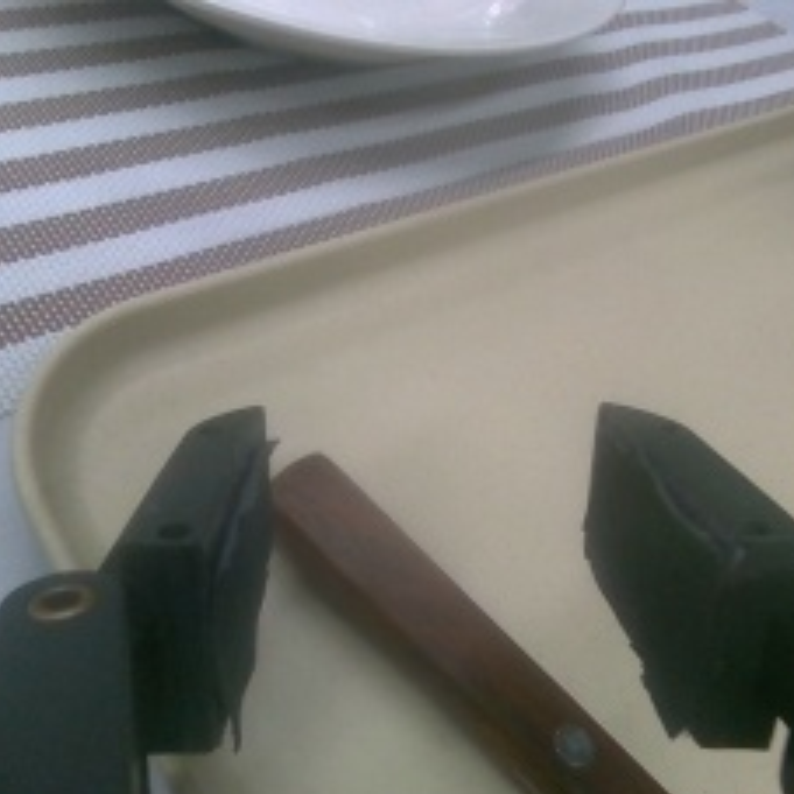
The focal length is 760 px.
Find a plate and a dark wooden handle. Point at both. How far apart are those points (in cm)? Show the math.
Plate: at (390, 43), depth ≈ 18.2 cm
Dark wooden handle: at (596, 792), depth ≈ 10.5 cm
Offset across the image ≈ 14.5 cm
Depth offset = 18.2 - 10.5 = 7.7 cm
Total distance = √(offset across the image² + depth offset²) = √(14.5² + 7.7²) = 16.4 cm
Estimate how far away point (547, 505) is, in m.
0.146
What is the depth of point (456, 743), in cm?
11.4
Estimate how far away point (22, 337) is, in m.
0.145
